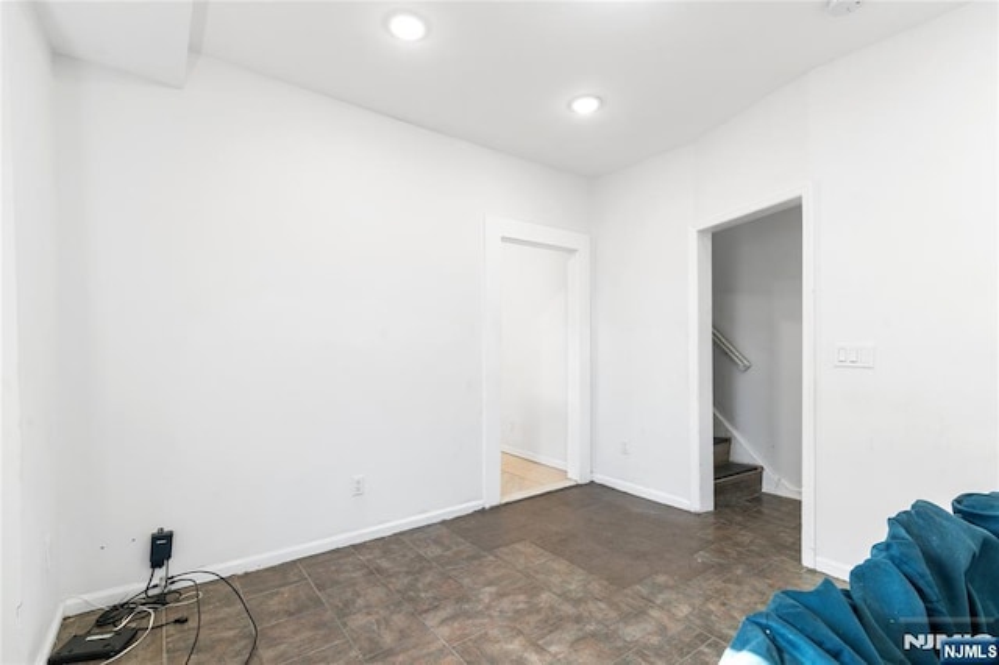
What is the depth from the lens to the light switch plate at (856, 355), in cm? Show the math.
Opposite edges: (834, 355), (874, 357)
Physical span parallel to the image plane ≈ 20.2 cm
Span in pixels = sqrt((874 - 834)^2 + (357 - 355)^2) = 40 px
Focal length ≈ 460 px
Depth = focal length * physical span / span in pixels = 460 * 20.2 / 40 = 232.3 cm
